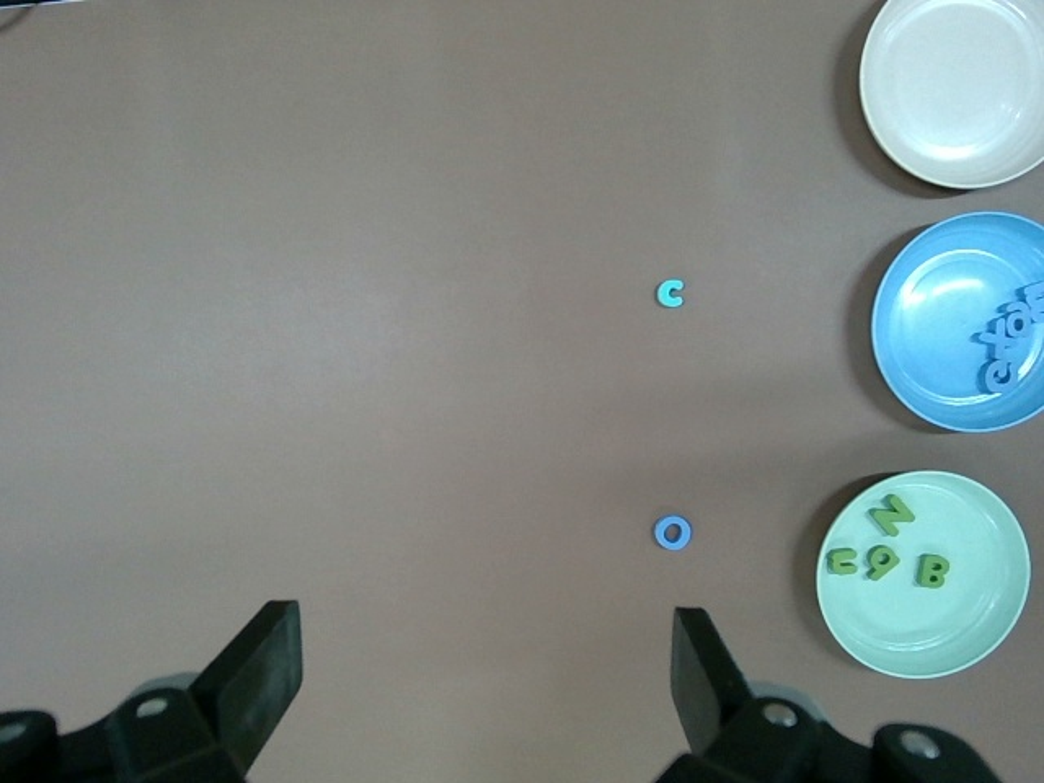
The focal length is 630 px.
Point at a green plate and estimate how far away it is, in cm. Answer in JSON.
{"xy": [919, 607], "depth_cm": 59.9}
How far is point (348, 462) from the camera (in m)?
0.60
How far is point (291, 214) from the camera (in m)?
0.58
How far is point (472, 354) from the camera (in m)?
0.59
